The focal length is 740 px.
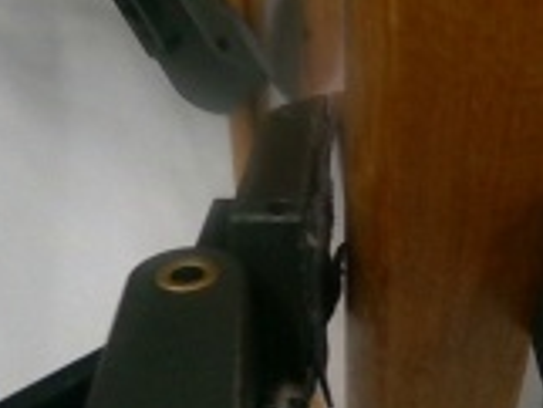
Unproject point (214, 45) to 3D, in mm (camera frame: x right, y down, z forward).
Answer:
(-11, -32, 148)

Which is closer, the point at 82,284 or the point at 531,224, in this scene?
the point at 531,224

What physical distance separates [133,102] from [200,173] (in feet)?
0.138

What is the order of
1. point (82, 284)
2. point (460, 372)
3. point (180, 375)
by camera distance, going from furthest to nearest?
point (82, 284) → point (460, 372) → point (180, 375)

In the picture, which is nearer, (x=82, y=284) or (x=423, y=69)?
(x=423, y=69)

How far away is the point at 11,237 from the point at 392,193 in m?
0.198

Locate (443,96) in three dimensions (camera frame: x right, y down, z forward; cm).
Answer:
(1.6, -1.0, 6.8)

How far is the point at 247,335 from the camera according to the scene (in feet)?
0.212

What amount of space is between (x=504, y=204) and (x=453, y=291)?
12 mm

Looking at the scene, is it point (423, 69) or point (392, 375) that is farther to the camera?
point (392, 375)

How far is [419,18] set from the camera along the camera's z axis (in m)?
0.063

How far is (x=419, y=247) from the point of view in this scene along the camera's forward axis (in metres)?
0.079

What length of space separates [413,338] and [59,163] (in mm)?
200

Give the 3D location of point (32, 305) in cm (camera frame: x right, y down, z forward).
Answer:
(-7.2, 3.0, 23.6)

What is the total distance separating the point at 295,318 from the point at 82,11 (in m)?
0.258

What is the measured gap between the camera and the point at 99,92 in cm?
28.1

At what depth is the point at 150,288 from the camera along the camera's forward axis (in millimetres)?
71

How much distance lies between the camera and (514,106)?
0.227ft

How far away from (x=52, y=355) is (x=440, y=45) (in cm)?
18.9

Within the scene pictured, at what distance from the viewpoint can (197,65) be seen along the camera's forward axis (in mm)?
153

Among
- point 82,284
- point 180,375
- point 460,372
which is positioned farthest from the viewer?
point 82,284

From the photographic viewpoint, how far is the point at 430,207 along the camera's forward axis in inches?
2.99

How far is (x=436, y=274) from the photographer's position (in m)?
0.081
